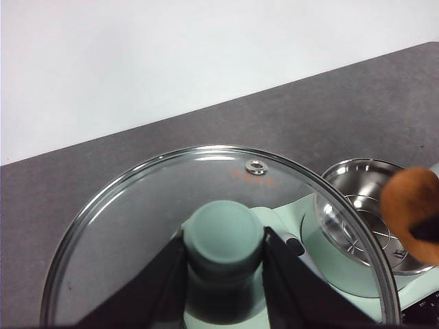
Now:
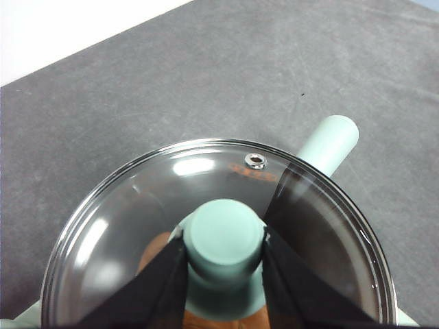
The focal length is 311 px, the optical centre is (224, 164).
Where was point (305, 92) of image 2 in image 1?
[424, 145]
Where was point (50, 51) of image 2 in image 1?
[261, 84]
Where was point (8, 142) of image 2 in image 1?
[236, 132]
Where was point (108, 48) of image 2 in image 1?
[293, 88]
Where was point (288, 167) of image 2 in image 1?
moved
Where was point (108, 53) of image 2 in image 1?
[292, 91]
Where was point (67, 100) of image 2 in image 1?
[268, 116]
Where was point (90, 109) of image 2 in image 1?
[281, 124]
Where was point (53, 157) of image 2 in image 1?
[260, 146]
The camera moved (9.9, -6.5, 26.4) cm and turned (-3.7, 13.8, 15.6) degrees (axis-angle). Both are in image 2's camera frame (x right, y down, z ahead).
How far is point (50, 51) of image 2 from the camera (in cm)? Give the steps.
In image 1: (261, 84)
Lens distortion: small
Without the rotation = (261, 84) rotated by (3.7, -13.8, -15.6) degrees = (160, 65)
Shift in x = 160 − 50 = 110 px
Pixels from centre = 160 − 224 = -64 px
Depth = (focal length × move right − pixels from centre × move ahead) ÷ shift = (311 × 9.9 − (-64) × 26.4) ÷ 110 = (3078.9 − (-1689.6)) ÷ 110 = 4768.5 ÷ 110 = 43.4 cm
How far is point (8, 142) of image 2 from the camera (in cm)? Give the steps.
In image 1: (236, 132)
Lens distortion: small
Without the rotation = (236, 132) rotated by (3.7, -13.8, -15.6) degrees = (149, 119)
Shift in x = 149 − 8 = 141 px
Pixels from centre = 149 − 224 = -75 px
Depth = (focal length × move right − pixels from centre × move ahead) ÷ shift = (311 × 9.9 − (-75) × 26.4) ÷ 141 = (3078.9 − (-1980)) ÷ 141 = 5058.9 ÷ 141 = 35.9 cm
